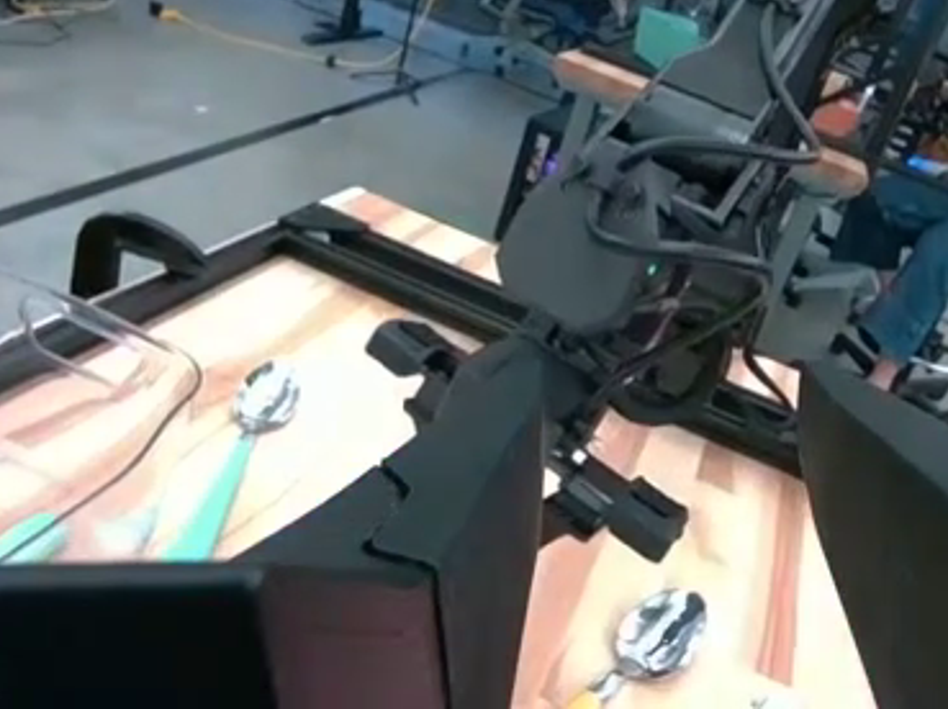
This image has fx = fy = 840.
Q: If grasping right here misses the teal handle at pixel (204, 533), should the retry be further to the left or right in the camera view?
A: left
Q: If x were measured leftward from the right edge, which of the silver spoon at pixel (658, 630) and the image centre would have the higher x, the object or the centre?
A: the centre
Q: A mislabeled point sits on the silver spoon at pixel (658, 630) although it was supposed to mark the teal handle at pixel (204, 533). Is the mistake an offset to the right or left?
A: right
